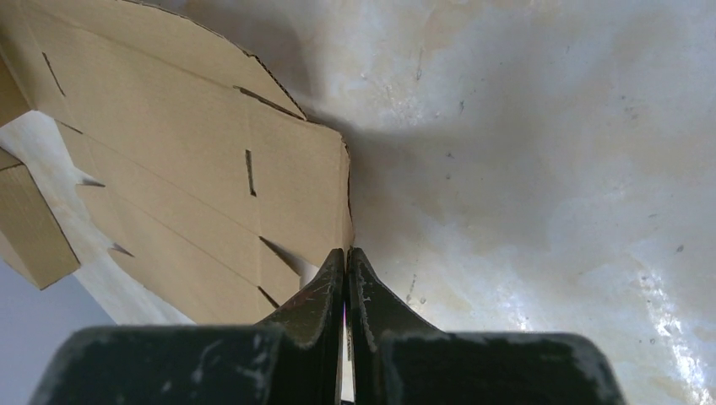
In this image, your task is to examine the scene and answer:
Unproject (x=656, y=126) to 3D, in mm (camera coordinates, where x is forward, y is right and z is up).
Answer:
(93, 77, 20)

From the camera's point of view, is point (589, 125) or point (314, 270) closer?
point (589, 125)

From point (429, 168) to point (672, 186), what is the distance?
2.76 inches

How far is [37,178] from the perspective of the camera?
40.6cm

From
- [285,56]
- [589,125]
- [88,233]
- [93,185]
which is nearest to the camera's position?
[589,125]

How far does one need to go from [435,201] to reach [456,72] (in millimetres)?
49

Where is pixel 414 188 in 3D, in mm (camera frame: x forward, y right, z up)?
(143, 22, 6)

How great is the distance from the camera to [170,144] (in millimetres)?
210

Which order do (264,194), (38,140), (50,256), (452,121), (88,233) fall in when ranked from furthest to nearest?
(50,256) > (88,233) > (38,140) > (264,194) > (452,121)

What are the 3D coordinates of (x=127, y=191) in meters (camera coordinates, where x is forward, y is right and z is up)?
(0.277, -0.176, 0.011)

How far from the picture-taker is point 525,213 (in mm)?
124

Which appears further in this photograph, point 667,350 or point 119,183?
point 119,183

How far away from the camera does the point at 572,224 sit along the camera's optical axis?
11.7 cm

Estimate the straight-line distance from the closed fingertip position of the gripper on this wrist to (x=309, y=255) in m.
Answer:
0.049

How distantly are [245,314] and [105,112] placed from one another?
0.552ft

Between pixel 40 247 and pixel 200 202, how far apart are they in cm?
37.9

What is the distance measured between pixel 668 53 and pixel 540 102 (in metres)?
0.029

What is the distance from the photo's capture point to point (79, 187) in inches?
13.17

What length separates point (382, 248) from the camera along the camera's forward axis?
17.0 centimetres

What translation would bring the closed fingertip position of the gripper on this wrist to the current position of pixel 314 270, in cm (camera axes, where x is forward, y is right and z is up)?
(5.2, -2.0, -1.5)

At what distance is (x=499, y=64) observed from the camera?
10.5 cm

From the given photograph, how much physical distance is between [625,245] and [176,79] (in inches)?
7.79

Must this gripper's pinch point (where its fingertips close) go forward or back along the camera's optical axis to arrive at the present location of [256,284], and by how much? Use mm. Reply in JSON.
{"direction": "forward", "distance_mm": 95}

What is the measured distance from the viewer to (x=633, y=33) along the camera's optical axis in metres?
0.086

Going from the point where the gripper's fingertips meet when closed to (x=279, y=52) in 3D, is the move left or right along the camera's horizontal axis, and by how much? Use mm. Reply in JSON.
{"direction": "left", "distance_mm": 27}

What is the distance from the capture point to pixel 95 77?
215mm
